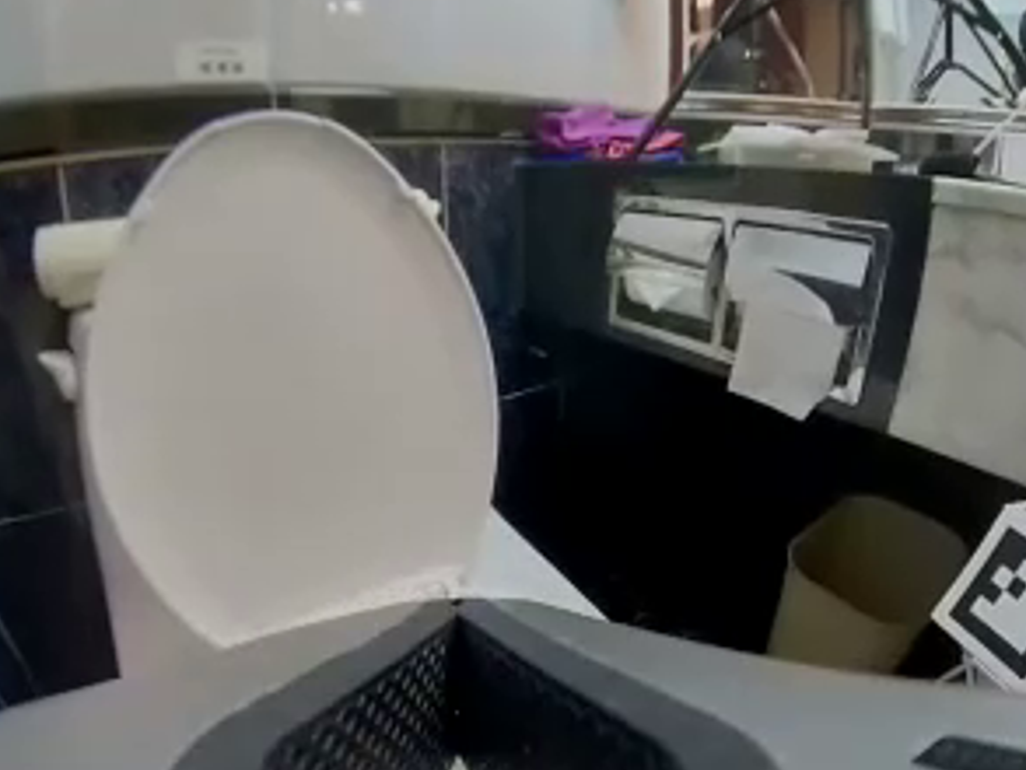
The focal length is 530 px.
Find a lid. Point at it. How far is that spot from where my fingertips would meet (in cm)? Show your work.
Where the fingertips would meet: at (483, 577), depth: about 11.0 cm
Lid: at (292, 383), depth: about 43.0 cm
Ahead = object depth - fingertip depth = 43.0 - 11.0 = 32.0 cm
Right of the fingertips: about -13.7 cm
Down from the fingertips: about -1.3 cm
Total distance = sqrt(ahead^2 + right^2 + down^2) = sqrt(32.0^2 + (-13.7)^2 + (-1.3)^2) = 34.8 cm
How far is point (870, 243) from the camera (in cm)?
37.6
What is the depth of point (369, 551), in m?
0.461
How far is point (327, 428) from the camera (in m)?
0.445
